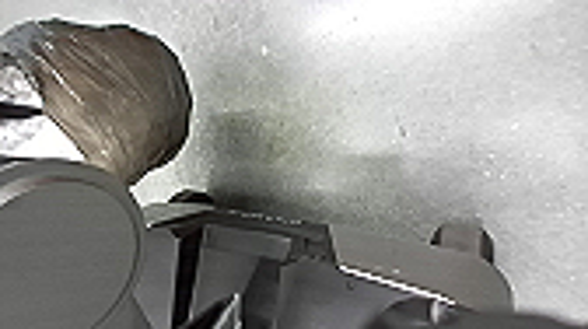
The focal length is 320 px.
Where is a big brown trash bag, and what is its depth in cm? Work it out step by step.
Location: (103, 71)
Edge pixels: (57, 125), (153, 37)
Size in the image = sqrt((153 - 57)^2 + (125 - 37)^2) = 130 px
True size ≈ 20.0 cm
Depth = focal length * true size / size in the image = 320 * 20.0 / 130 = 49.2 cm
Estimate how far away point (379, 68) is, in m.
0.585
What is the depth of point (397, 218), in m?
0.577
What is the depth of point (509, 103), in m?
0.488
